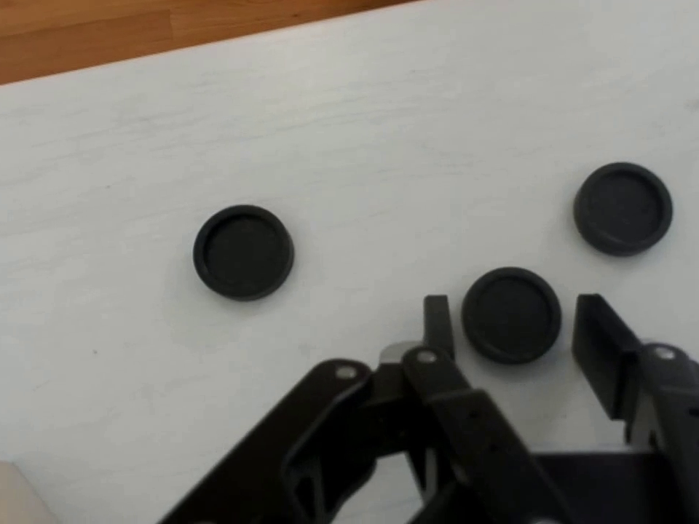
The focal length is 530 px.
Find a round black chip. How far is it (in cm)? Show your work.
Position in the image: (623, 208)
Edges: (583, 183), (663, 236)
Apparent size = sqrt((663 - 583)**2 + (236 - 183)**2) = 96 px
Actual size ~ 3.0 cm
Depth = focal length * actual size / apparent size = 530 * 3.0 / 96 = 16.6 cm
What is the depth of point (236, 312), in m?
0.18
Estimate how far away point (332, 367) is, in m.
0.12
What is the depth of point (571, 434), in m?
0.17
